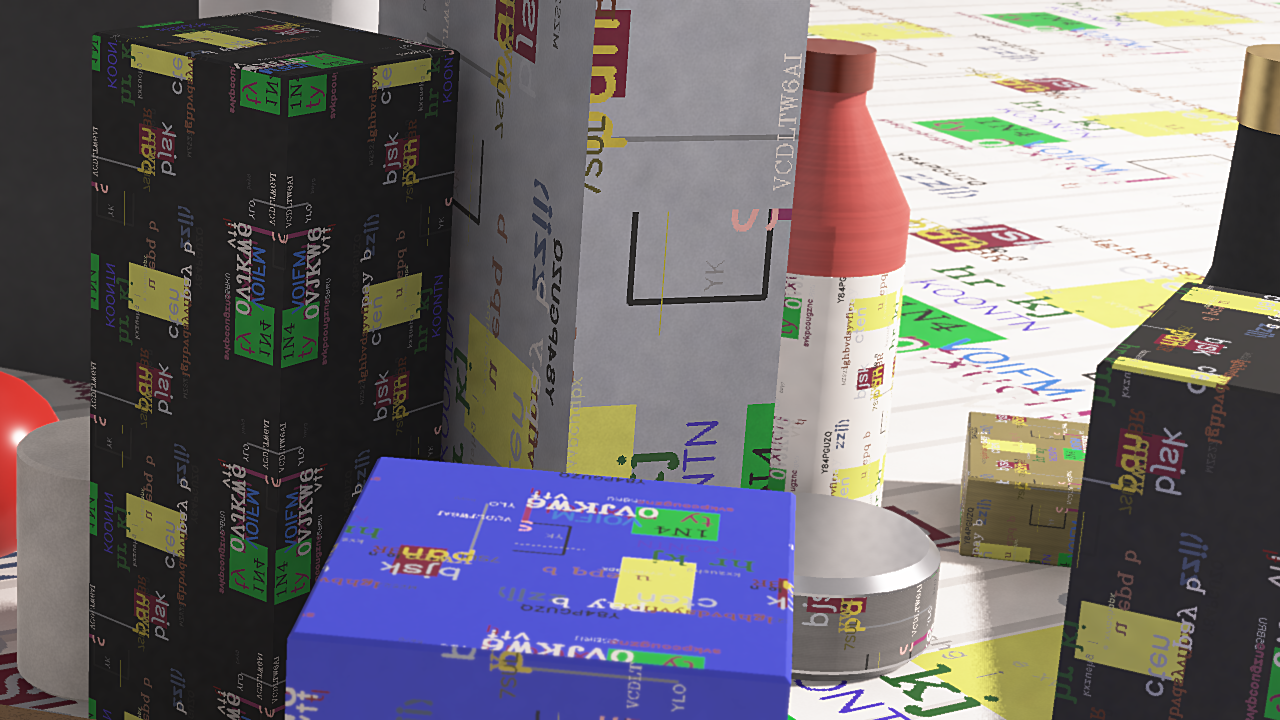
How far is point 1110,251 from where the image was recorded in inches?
53.96

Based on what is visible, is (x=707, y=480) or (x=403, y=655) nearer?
(x=403, y=655)

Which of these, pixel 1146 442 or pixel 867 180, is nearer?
pixel 1146 442

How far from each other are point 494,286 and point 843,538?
20.6cm

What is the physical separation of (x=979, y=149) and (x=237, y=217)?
100.7cm

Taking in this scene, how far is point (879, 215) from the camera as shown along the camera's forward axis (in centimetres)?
86.5

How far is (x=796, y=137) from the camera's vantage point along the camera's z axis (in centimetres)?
62.1

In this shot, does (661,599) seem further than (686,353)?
No

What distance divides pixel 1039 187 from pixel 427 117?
886 millimetres

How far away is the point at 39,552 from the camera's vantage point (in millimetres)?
748

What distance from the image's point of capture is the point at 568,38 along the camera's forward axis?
611 millimetres

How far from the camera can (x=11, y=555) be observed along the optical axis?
2.827 ft

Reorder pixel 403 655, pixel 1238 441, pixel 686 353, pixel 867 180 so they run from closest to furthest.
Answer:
pixel 403 655 → pixel 1238 441 → pixel 686 353 → pixel 867 180

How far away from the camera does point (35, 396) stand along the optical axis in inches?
33.35

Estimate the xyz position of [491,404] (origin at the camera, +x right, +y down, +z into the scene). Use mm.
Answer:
(-39, 12, 680)

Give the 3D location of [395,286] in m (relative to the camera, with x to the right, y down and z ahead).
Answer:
(-0.065, -0.019, 0.677)

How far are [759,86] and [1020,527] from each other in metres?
0.344

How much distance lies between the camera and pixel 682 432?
634 millimetres

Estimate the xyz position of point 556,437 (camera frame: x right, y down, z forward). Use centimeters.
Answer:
(-2.1, 1.9, 63.2)

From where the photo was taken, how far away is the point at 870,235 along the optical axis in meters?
0.864

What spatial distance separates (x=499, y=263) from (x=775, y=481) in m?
0.243

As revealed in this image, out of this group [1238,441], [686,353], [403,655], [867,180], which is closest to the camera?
[403,655]

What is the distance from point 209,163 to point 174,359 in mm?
56
